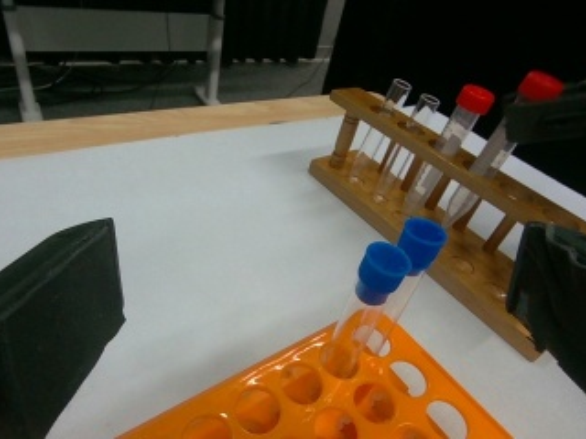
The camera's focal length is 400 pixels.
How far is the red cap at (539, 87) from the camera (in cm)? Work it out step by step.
Real size ≈ 1.9 cm
Edge pixels: (524, 80), (555, 96)
Size in pixels = √((555 - 524)² + (96 - 80)²) = 35 px
Depth = focal length · real size / size in pixels = 400 · 1.9 / 35 = 21.7 cm
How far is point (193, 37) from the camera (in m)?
1.71
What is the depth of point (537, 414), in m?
0.23
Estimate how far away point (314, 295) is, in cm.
27.0
